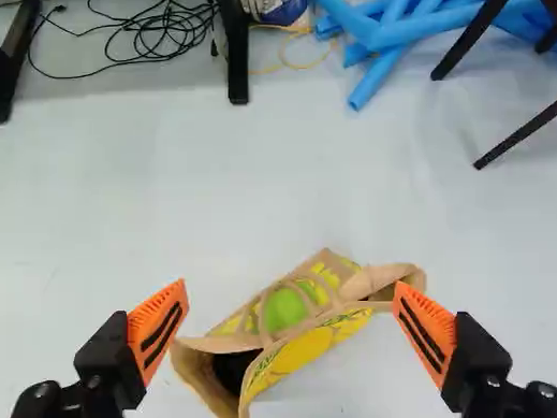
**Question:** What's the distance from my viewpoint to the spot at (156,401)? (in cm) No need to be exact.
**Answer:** About 64 cm.

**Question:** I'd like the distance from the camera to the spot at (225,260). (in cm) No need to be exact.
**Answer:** About 75 cm.

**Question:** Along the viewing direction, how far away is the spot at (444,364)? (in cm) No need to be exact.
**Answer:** About 11 cm.

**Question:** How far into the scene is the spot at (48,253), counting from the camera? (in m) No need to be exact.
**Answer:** About 0.79 m.

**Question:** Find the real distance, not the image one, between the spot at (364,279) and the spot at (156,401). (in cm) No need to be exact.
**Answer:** About 64 cm.

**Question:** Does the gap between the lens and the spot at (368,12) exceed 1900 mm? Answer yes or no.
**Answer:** No.

